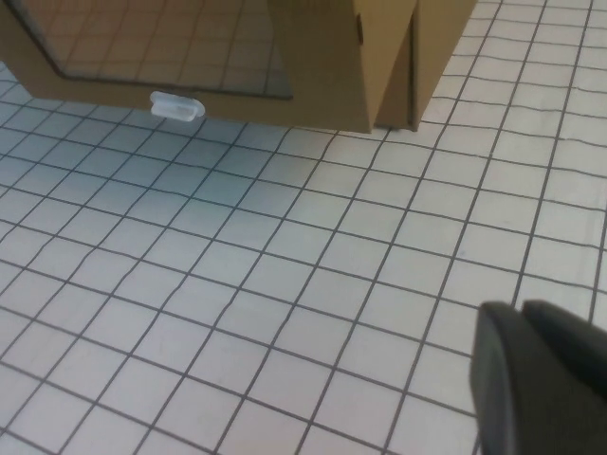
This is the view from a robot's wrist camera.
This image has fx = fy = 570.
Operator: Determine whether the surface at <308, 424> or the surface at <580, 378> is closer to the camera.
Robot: The surface at <580, 378>, by the look of it.
